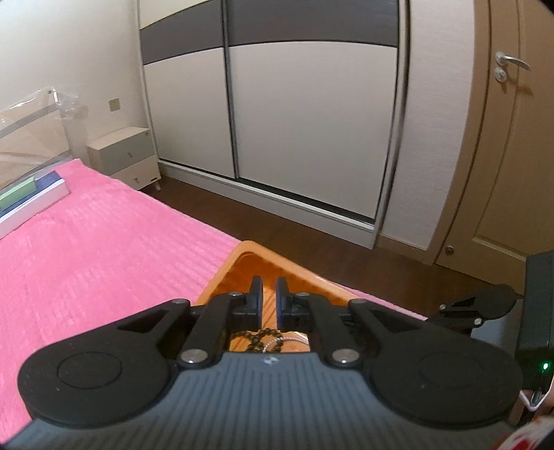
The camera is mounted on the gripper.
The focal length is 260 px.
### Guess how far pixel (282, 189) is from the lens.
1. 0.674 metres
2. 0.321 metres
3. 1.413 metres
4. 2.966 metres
3

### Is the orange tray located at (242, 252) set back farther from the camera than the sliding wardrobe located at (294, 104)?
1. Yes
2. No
2

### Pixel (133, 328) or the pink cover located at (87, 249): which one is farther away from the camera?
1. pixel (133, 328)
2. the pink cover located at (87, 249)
2

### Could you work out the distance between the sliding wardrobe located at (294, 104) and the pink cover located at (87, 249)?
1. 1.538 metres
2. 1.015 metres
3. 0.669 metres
2

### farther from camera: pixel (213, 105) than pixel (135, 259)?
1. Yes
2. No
1

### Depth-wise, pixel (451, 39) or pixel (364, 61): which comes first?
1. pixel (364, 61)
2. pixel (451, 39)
2

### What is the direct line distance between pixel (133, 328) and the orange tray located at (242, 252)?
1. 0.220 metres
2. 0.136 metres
1

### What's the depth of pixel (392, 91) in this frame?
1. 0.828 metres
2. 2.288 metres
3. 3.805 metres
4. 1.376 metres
1

